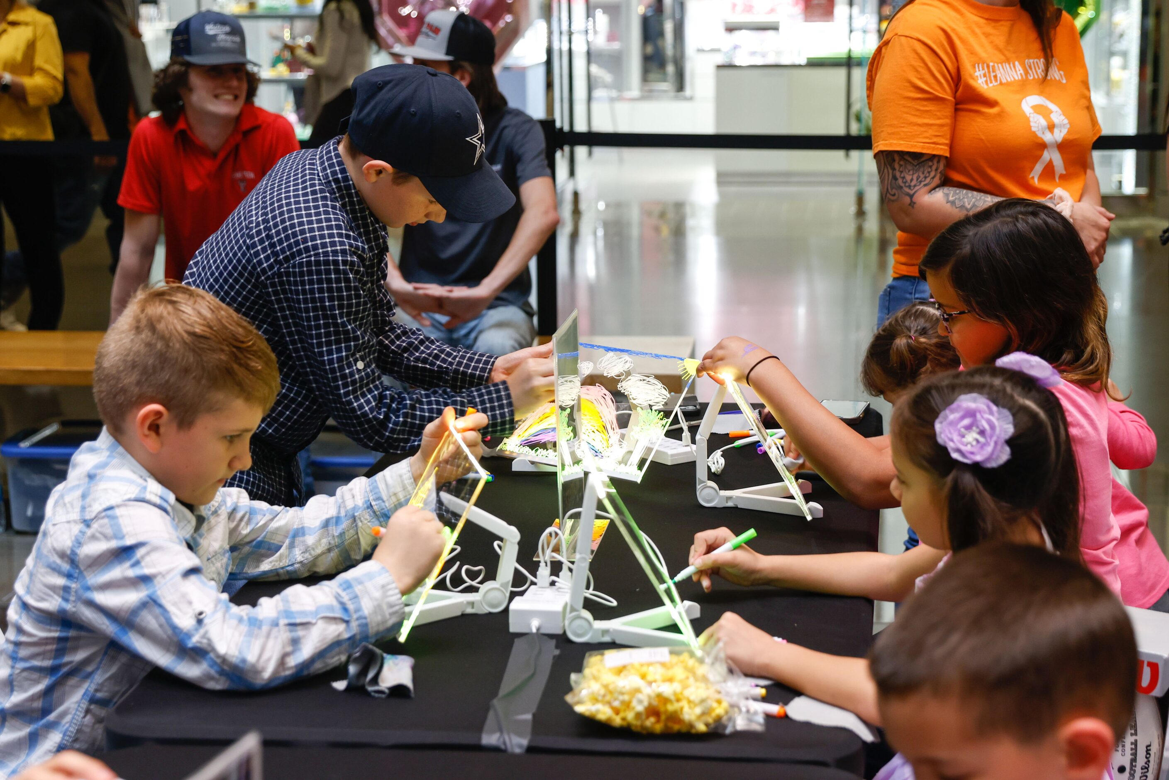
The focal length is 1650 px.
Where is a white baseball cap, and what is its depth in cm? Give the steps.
Pixel: (451, 40)
Endpoints: (395, 45), (494, 40)
Span in the image = sqrt((494 - 395)**2 + (45 - 40)**2) = 99 px
True span ~ 21.3 cm
Depth = focal length * true span / span in the image = 1650 * 21.3 / 99 = 355.0 cm
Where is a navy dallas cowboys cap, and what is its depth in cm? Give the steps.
Pixel: (429, 137)
Endpoints: (361, 74), (504, 212)
Span in the image = sqrt((504 - 361)**2 + (212 - 74)**2) = 199 px
True span ~ 25.1 cm
Depth = focal length * true span / span in the image = 1650 * 25.1 / 199 = 208.1 cm
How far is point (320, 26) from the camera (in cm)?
474.5
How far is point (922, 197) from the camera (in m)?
2.57
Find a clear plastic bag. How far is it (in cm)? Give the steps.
Pixel: (665, 691)
Endpoints: (572, 682), (757, 696)
Span in the image = sqrt((757 - 572)**2 + (696 - 682)**2) = 186 px
True span ~ 17.4 cm
Depth = focal length * true span / span in the image = 1650 * 17.4 / 186 = 154.4 cm
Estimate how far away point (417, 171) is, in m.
2.10
